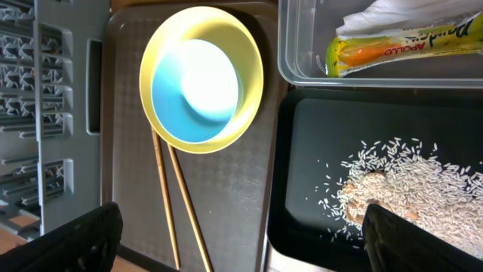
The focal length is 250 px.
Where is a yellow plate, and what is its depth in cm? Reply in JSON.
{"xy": [207, 23], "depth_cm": 31.3}
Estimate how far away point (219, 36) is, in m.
0.313
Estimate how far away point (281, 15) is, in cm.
18.8
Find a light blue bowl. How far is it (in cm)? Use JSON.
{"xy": [195, 80], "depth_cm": 33.5}
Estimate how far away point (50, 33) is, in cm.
32.3
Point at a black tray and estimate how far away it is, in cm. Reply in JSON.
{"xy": [329, 118], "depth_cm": 27.5}
